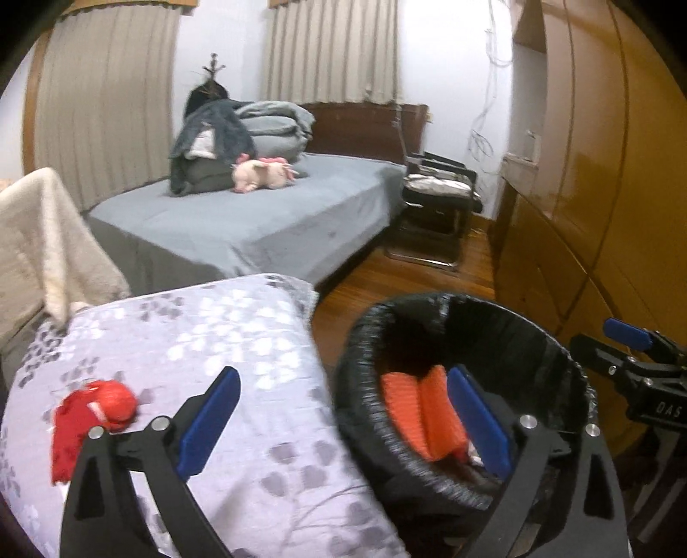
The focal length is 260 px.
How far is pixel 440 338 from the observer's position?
0.355 metres

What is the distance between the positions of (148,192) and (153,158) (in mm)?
965

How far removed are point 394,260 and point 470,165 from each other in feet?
4.076

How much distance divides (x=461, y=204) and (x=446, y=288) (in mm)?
476

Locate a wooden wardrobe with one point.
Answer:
[601, 193]

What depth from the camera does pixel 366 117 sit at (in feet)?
6.565

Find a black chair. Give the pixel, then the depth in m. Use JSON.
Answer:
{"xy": [438, 202], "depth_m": 1.328}

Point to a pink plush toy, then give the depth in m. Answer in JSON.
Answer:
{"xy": [261, 174], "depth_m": 1.098}

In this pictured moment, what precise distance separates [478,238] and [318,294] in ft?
5.161

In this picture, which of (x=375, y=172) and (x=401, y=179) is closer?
(x=375, y=172)

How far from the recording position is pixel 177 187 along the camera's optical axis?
46.08 inches

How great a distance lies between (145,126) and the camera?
1.540m

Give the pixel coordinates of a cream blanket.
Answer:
[38,241]

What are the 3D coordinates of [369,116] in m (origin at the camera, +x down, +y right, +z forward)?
(-1.586, 0.231, 1.986)

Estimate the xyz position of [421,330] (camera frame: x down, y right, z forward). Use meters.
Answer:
(0.052, 0.106, 0.342)

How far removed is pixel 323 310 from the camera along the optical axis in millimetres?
1157

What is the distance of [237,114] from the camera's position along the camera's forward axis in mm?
1126

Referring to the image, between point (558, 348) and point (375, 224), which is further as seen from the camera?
point (375, 224)

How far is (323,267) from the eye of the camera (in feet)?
3.473

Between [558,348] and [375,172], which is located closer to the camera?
[558,348]

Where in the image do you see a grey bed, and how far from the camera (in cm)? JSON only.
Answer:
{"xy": [257, 223], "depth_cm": 74.5}

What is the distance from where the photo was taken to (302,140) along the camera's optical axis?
49.31 inches
